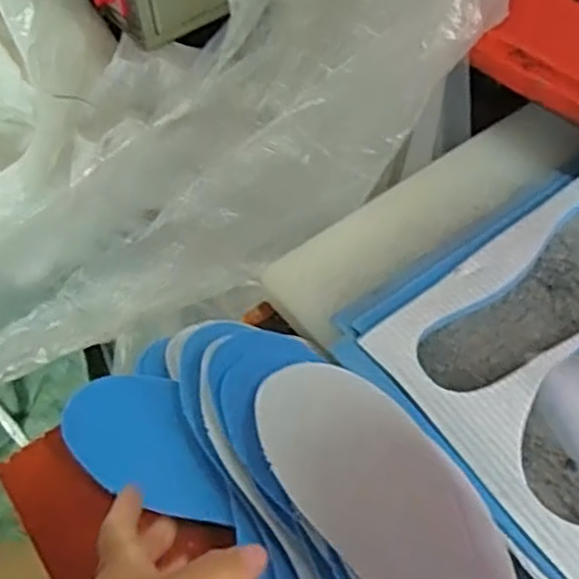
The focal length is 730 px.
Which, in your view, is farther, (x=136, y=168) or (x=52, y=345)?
(x=136, y=168)

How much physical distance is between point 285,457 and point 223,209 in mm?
237

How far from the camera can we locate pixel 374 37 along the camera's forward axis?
0.58 m

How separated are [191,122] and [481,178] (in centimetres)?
28.9

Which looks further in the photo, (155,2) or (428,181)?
(155,2)

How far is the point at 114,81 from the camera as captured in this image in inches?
40.97

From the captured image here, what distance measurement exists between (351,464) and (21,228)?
42.5 centimetres

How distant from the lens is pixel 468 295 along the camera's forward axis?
565 millimetres

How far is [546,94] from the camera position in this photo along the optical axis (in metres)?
0.61

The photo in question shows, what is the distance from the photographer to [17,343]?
670mm

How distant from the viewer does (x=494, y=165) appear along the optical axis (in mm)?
658

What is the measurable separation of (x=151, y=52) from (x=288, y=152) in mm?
613

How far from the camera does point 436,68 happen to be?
1.882 ft

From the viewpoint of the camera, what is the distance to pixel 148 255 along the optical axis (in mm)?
626

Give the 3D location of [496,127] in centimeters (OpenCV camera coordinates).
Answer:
(19.4, -15.2, 67.5)

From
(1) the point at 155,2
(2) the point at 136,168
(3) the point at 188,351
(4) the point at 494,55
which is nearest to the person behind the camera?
(3) the point at 188,351

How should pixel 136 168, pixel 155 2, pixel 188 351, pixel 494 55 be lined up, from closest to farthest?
pixel 188 351
pixel 494 55
pixel 136 168
pixel 155 2

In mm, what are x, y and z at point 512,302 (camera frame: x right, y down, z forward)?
(173, 9, 572)

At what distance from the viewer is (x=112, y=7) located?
42.63 inches

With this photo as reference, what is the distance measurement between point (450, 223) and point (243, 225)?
0.18 meters

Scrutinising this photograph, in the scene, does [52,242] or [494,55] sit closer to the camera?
[494,55]

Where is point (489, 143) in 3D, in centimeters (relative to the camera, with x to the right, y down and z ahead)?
(18.6, -13.6, 67.1)

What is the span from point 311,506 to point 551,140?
1.350 ft
